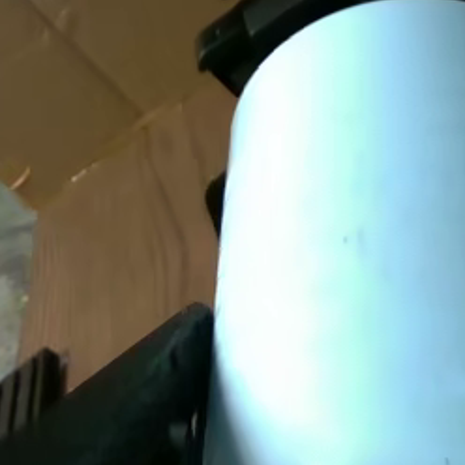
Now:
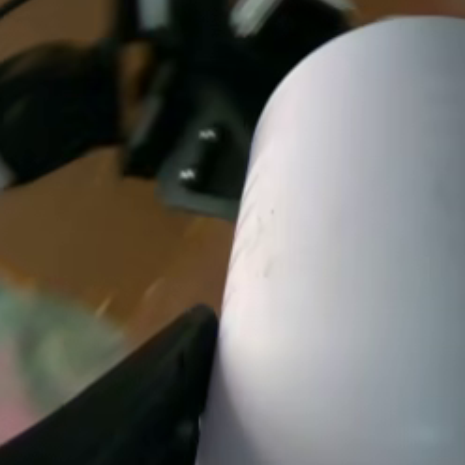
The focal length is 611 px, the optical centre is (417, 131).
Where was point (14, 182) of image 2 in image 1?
moved
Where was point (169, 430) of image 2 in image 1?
on the gripper
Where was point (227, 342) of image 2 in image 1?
on the gripper
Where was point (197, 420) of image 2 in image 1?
on the gripper
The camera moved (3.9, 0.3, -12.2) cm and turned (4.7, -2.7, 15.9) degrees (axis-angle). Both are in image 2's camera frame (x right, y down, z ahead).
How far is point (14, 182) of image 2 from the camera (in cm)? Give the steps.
Match in image 1: it moved, so can't triangulate
Depth by eye: about 32.8 cm
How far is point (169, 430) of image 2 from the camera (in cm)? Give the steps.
Match in image 1: it moves with the camera, so can't triangulate
Depth by eye: about 7.5 cm
